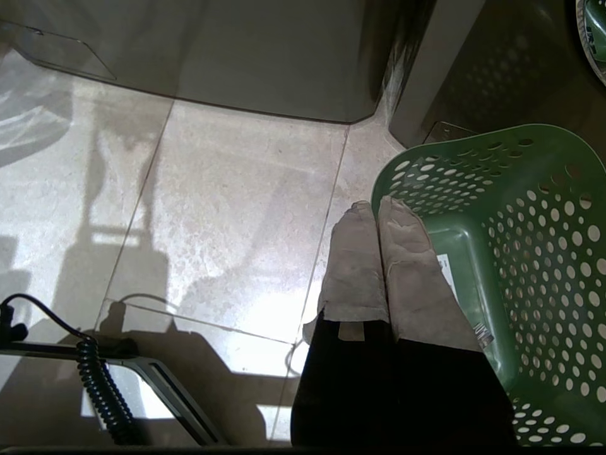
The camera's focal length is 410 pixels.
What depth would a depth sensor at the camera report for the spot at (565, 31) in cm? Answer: ~38.1 cm.
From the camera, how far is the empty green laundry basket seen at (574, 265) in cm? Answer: ~49.3 cm.
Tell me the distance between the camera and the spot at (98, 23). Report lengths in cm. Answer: ~60.9 cm.
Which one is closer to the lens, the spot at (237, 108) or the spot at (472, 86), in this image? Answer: The spot at (472, 86).
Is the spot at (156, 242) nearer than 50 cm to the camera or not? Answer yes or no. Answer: No.
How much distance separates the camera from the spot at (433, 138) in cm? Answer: ~67.7 cm.
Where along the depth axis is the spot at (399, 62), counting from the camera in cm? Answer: ~61.4 cm.
